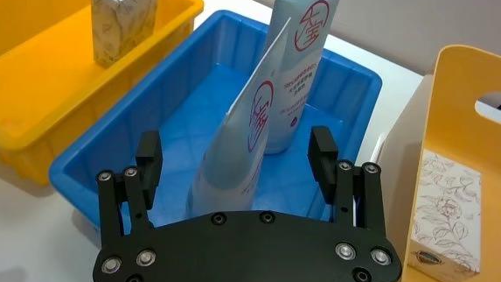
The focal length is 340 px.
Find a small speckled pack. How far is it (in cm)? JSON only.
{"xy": [122, 13], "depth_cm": 30.3}
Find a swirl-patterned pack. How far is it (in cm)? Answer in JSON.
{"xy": [445, 212], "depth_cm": 27.3}
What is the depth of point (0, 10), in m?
0.352
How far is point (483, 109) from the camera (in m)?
0.417
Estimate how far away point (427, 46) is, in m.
0.423
